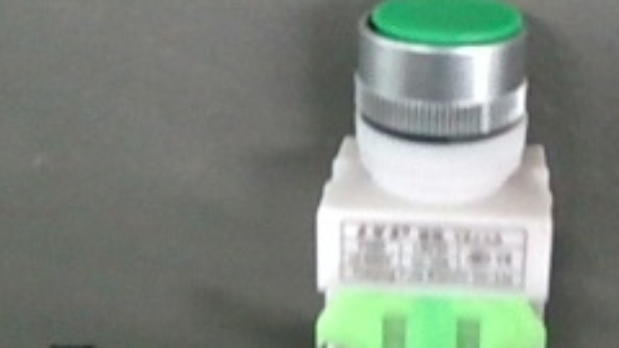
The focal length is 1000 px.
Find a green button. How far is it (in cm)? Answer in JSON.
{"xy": [408, 19], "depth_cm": 16.0}
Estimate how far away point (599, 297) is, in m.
0.19
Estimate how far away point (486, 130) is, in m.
0.15
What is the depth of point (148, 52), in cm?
17.8
